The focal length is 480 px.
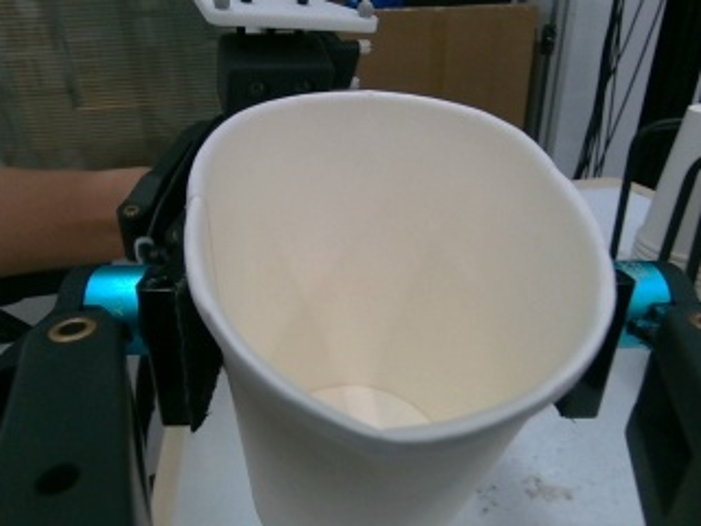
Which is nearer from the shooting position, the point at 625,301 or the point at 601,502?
the point at 625,301

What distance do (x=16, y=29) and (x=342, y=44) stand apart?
1.744 meters

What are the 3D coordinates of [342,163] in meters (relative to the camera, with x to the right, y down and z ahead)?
(-0.002, -0.021, 0.101)

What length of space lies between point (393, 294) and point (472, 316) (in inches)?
0.76

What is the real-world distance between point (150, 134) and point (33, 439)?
1823 millimetres

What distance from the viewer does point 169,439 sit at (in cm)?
26.0

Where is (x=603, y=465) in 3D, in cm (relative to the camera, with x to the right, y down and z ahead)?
(12.4, 10.0, 24.0)

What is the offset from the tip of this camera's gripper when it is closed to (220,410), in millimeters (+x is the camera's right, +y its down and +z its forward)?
(-81, 82, 167)

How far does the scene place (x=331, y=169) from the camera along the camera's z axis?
101 mm

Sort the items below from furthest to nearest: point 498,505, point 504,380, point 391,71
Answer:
point 391,71
point 498,505
point 504,380

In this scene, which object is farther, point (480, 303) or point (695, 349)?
point (480, 303)

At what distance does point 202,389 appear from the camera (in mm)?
85

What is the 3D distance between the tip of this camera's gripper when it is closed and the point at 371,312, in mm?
7

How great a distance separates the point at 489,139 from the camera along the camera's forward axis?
0.095m

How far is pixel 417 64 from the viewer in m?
1.789

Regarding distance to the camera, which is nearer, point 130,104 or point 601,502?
point 601,502

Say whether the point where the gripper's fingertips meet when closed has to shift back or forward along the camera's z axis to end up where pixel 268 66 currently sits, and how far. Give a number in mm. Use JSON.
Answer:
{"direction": "forward", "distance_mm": 65}

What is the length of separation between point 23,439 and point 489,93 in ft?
6.777

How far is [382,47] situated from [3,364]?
6.069 ft

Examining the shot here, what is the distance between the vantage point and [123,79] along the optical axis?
1573 millimetres

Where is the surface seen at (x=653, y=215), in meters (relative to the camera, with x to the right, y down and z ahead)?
(0.210, -0.033, 0.339)

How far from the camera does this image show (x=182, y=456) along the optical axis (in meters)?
0.249

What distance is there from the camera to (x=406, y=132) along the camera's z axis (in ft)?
0.328

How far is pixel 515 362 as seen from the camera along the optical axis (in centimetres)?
9.1

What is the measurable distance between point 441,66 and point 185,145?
181.5 cm

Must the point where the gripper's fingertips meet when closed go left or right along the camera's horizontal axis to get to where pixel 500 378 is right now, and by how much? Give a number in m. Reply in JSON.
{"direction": "right", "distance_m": 0.027}

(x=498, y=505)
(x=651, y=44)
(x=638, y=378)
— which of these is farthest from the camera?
(x=651, y=44)
